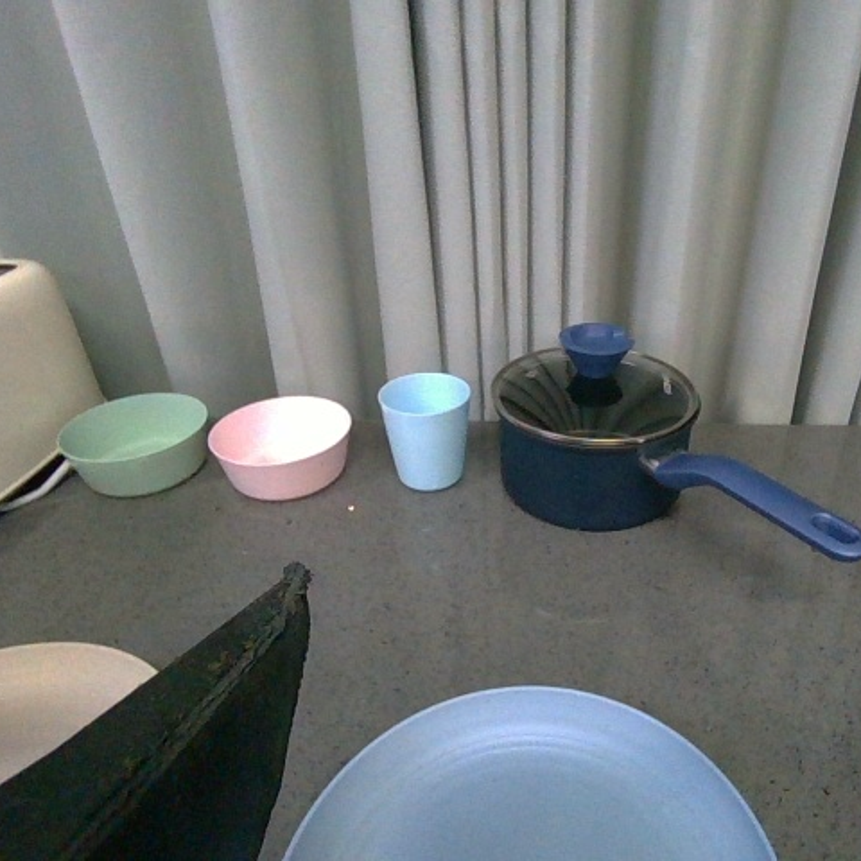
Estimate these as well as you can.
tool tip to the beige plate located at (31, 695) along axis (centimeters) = 19.9
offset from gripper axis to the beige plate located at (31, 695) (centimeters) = 29.7 left / 25.9 down
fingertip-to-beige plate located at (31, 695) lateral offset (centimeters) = 29.7 left
